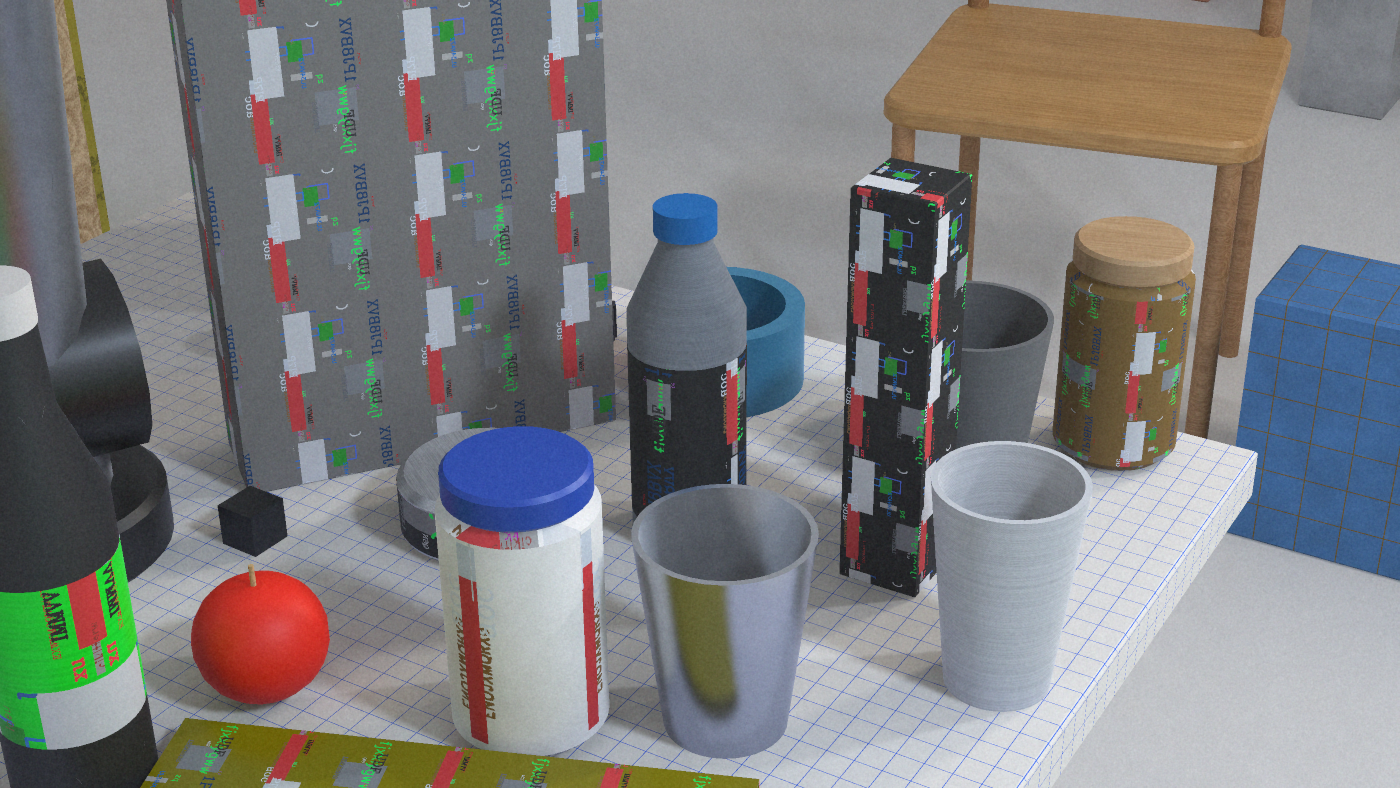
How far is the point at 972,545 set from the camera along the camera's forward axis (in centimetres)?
83.1

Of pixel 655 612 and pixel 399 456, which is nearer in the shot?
pixel 655 612

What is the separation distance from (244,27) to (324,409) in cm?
20.8

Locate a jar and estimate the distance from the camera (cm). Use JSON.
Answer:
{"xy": [1124, 342], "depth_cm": 101.2}

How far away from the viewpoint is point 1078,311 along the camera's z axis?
1021 millimetres

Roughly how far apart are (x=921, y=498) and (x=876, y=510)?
1.00 inches

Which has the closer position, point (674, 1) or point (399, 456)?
point (399, 456)

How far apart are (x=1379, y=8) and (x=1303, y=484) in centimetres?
149.3

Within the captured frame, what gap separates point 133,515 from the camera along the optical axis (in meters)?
0.961

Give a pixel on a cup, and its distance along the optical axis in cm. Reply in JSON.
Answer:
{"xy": [1005, 567], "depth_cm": 83.0}

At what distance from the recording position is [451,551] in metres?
0.806

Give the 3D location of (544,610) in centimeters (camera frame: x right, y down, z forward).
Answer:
(-6.3, 8.7, 80.8)

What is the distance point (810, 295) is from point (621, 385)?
1828 millimetres

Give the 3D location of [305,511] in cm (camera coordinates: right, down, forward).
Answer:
(-20.3, 6.0, 102.6)

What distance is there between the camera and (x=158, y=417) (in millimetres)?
1115

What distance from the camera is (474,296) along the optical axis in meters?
1.038

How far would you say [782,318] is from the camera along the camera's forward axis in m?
1.108

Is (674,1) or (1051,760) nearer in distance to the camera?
(1051,760)

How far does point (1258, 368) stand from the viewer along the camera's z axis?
2261mm
